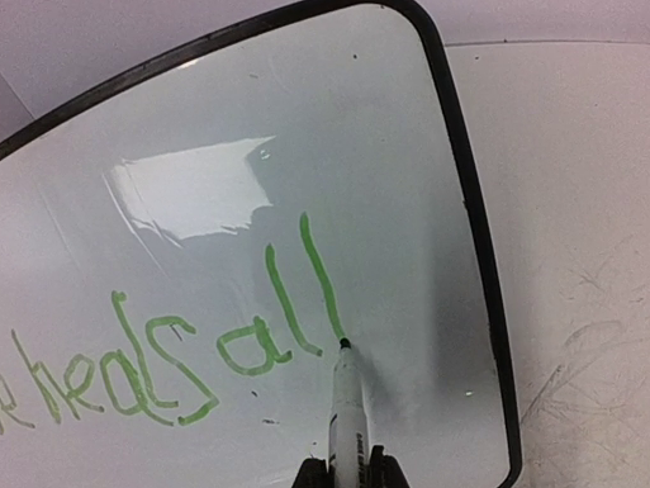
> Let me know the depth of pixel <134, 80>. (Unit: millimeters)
around 116 mm
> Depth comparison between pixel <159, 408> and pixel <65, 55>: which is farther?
pixel <65, 55>
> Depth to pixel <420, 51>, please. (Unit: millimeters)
around 110 mm
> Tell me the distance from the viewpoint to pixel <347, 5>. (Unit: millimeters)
around 108 mm
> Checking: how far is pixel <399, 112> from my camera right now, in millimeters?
around 115 mm
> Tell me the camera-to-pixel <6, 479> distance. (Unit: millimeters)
around 176 mm
